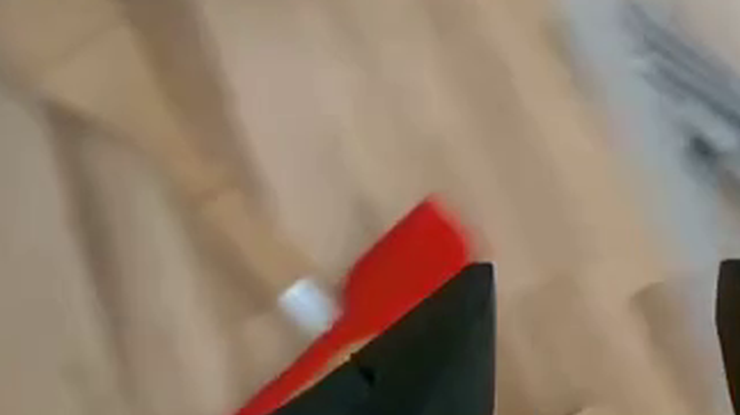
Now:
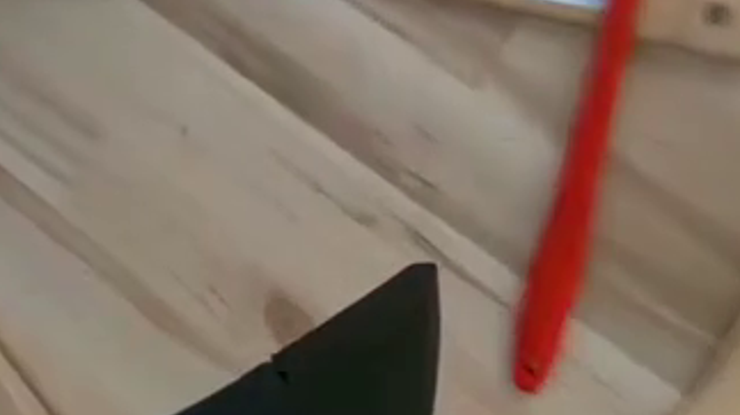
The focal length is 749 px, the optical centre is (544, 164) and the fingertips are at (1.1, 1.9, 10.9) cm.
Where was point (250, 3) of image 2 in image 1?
[117, 185]
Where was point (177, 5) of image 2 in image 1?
[67, 155]
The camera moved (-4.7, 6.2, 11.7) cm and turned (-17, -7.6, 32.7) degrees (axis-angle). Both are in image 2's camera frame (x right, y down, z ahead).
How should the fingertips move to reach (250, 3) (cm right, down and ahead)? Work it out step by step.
In image 1: (117, 185)
Lens distortion: small
Without the rotation = (117, 185) rotated by (17, 7.6, -32.7) degrees = (252, 165)
Shift in y = 165 - 3 = 162 px
Pixels from centre = 165 - 164 = 1 px
Depth = (focal length * move down - pixels from centre * move ahead) / shift = (749 * 6.2 - 1 * 11.7) / 162 = (4643.8 - 11.7) / 162 = 4632.1 / 162 = 28.6 cm
Right of the camera = (x - centre x) * depth / focal length = (250 - 544) * 28.6 / 749 = -11.2 cm
Down from the camera = (y - centre y) * depth / focal length = (3 - 164) * 28.6 / 749 = -6.1 cm
Offset = (right, down, depth) - fingertips = (-11.2, -6.1, 28.6) - (1.1, 1.9, 10.9) = (-12.3, -8.0, 17.7) cm
If I closed now, would that point be between the fingertips? no
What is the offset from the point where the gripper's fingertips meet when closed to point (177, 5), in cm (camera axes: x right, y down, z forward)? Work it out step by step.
In image 1: (67, 155)
Lens distortion: small
Without the rotation = (67, 155) rotated by (17, 7.6, -32.7) degrees = (199, 167)
Shift in y = 167 - 5 = 162 px
Pixels from centre = 167 - 164 = 3 px
Depth = (focal length * move down - pixels from centre * move ahead) / shift = (749 * 6.2 - 3 * 11.7) / 162 = (4643.8 - 35.1) / 162 = 4608.7 / 162 = 28.4 cm
Right of the camera ≈ -14.1 cm
Down from the camera ≈ -6.1 cm
Offset = (right, down, depth) - fingertips = (-14.1, -6.1, 28.4) - (1.1, 1.9, 10.9) = (-15.2, -8.0, 17.5) cm
If I closed now, would that point be between the fingertips? no
